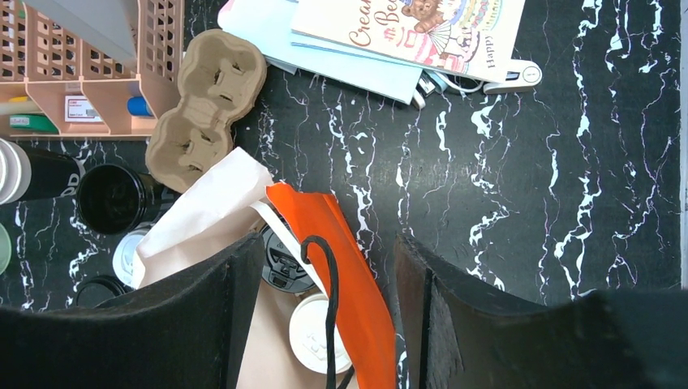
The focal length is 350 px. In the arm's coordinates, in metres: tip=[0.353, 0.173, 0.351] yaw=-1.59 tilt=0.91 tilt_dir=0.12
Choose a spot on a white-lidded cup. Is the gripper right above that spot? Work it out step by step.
White-lidded cup: pixel (307, 323)
Where the gripper would land: (377, 216)
Offset right in the image: about -0.072 m
Offset up in the image: about -0.115 m
Image right, in the arm's axes = (cos(yaw), sin(yaw)) = (cos(-1.59), sin(-1.59)) = (-0.019, -1.000)
Image up, in the arm's axes = (-sin(yaw), cos(yaw)) = (1.000, -0.019)
Move = offset right * image right + offset up * image up = -0.072 * (-0.019, -1.000) + (-0.115) * (1.000, -0.019) = (-0.114, 0.074) m
New position = tip + move = (0.353, 0.173) + (-0.114, 0.074) = (0.239, 0.247) m
Distance to move = sqrt((-0.114)^2 + 0.074^2) = 0.136 m
Lined up (within 0.02 m)? 0.136 >= 0.02, so no
